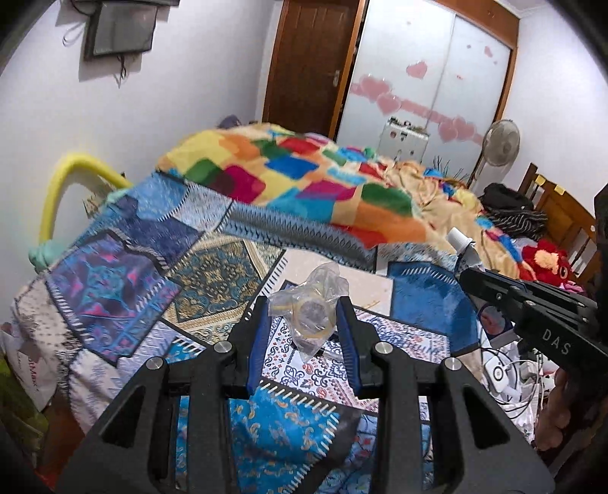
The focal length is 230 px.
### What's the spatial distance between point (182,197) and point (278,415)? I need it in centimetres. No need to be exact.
60 cm

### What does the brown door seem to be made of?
It seems to be made of wood.

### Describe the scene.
A black gripper with blue fingertips holds a crumpled piece of clear plastic above a bed covered in patchwork-style fabric. Behind it are a multicoloured blanket, a standing fan, a brown door and a pale wardrobe decorated with hearts. Part of a hand and another black device are visible on the right.

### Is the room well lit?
Yes, the room is bright enough to see clearly.

